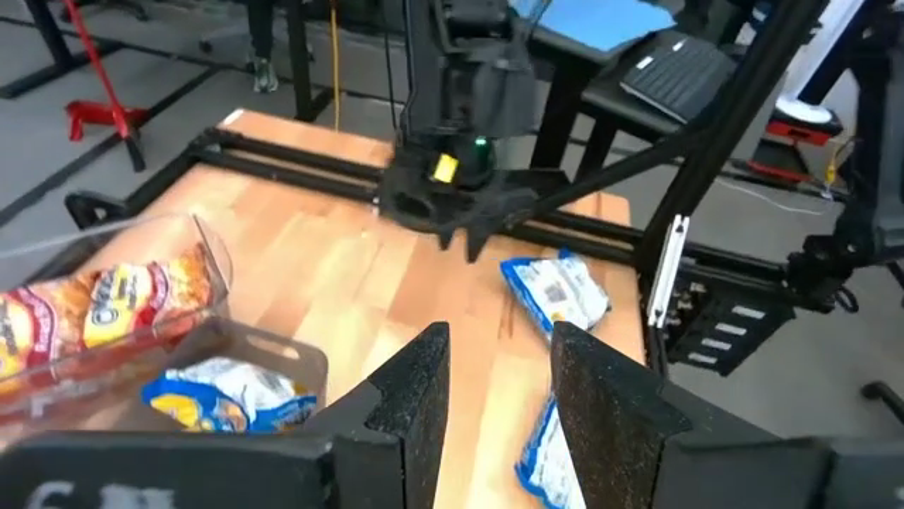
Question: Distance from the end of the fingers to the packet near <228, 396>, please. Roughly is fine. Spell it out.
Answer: Three hundred forty millimetres.

